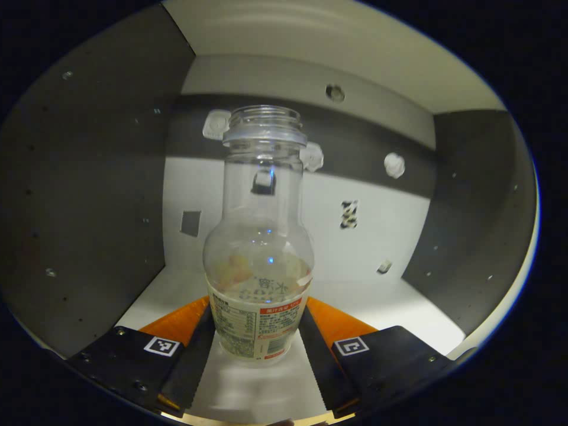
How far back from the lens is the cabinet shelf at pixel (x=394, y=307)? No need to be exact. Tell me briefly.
Depth: 10in.
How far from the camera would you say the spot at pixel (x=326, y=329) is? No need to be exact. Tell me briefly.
That's 4in.
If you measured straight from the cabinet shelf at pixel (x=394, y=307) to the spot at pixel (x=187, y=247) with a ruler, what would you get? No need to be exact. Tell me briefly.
It comes to 14in.
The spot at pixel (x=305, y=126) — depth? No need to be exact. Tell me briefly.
Its depth is about 9in.
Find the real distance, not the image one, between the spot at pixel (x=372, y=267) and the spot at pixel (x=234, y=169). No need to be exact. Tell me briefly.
I'd say 13in.
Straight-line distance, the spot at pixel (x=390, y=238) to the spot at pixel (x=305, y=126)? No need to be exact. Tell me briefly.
My estimate is 10in.
